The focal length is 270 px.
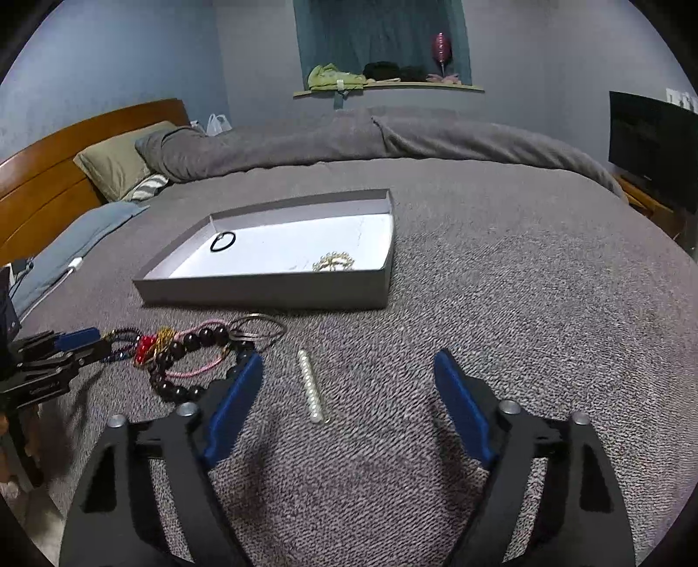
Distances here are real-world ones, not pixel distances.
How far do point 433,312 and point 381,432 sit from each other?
0.096 m

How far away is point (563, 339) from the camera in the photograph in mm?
136

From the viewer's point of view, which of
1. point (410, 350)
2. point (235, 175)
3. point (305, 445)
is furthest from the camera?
point (235, 175)

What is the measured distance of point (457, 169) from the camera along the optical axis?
528 millimetres

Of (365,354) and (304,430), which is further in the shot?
(365,354)

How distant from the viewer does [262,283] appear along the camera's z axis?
0.669ft

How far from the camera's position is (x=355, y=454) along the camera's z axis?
110 millimetres

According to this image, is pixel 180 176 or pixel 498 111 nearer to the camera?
pixel 180 176

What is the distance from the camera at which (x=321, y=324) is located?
0.192 m

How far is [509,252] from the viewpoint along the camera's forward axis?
9.30 inches

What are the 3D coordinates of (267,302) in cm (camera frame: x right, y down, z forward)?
(-6.4, 1.4, 21.6)

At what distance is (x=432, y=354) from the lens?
0.153 metres

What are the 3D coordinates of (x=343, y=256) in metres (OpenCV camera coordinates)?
(-0.001, -0.028, 0.258)

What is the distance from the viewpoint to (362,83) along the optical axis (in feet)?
5.668

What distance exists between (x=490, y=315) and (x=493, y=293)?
0.089ft

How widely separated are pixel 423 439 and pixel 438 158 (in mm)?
707

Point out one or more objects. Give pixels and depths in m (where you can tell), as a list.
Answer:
- thin metal ring (256, 327)
- black hair tie (223, 241)
- dark bead bracelet (191, 362)
- grey blanket (501, 283): 0.199 m
- wooden headboard (53, 182)
- pearl strand (311, 385)

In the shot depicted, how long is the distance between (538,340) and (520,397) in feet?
0.163
